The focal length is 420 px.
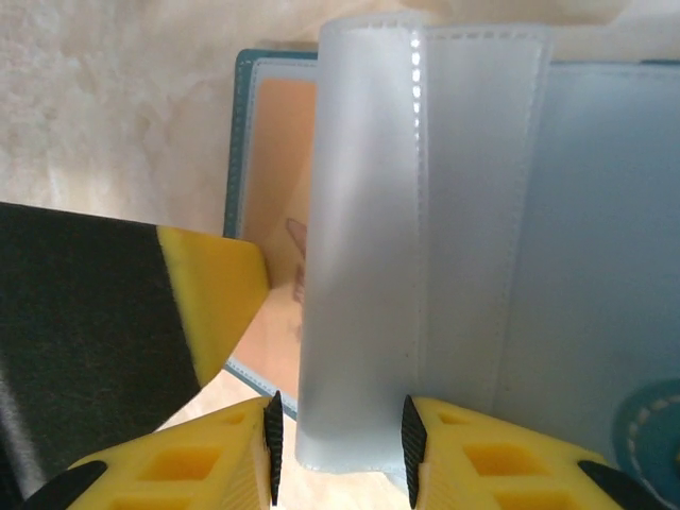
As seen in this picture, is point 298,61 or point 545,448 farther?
point 298,61

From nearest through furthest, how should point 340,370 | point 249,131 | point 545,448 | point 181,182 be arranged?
point 545,448 < point 340,370 < point 249,131 < point 181,182

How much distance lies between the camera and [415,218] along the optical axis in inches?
3.25

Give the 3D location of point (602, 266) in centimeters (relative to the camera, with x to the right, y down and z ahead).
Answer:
(4.4, 0.1, 6.9)

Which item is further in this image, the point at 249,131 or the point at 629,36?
the point at 249,131

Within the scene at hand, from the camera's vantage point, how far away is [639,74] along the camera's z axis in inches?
2.53

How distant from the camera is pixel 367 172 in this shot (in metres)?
0.081

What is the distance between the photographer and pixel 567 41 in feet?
0.250

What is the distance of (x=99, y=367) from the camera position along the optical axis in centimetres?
7.7

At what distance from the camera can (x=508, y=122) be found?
74mm

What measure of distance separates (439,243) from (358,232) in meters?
0.016

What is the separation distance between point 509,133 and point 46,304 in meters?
0.087

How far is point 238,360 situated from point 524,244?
0.098 metres

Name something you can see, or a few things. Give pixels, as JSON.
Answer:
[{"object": "clear sleeve", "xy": [361, 266]}]

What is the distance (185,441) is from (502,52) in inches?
3.39

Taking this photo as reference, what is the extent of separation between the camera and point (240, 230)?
0.128m

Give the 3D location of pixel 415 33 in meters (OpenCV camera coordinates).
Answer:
(0.013, -0.040, 0.073)

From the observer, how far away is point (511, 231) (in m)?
0.077
